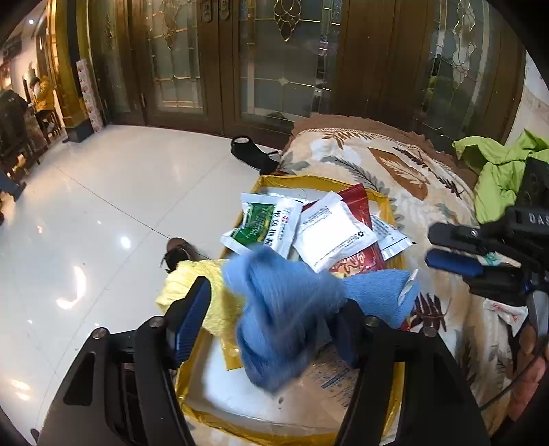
**distance camera the spot at pixel (253, 307)
Answer in a sentence.**
The depth is 92 mm.

**How far away does the spot at pixel (353, 250) sit from the point where this was shot? Tell me briefly.**
Estimated at 183 mm.

**Does the camera see the spot at pixel (156, 117) at a greater distance than the spot at pixel (216, 150)? Write 1 for yes and 0 for no.**
1

